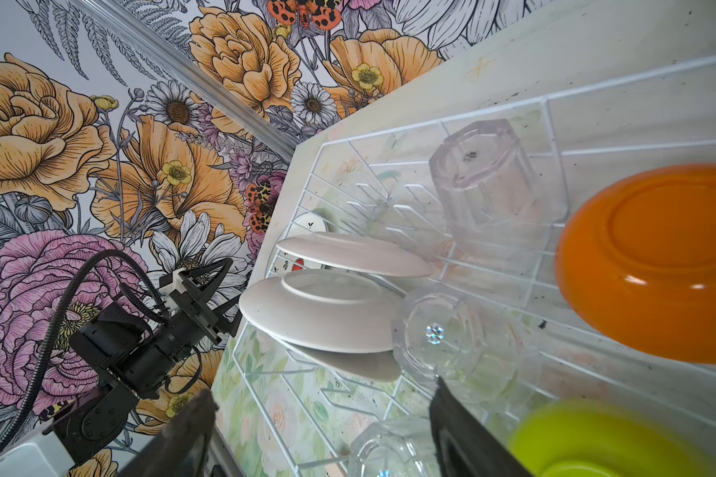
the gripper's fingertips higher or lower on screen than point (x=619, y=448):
higher
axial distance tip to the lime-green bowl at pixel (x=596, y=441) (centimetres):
2.4
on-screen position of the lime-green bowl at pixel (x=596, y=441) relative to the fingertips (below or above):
below
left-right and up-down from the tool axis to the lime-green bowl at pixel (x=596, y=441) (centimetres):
right: 15.0; down: 6.4
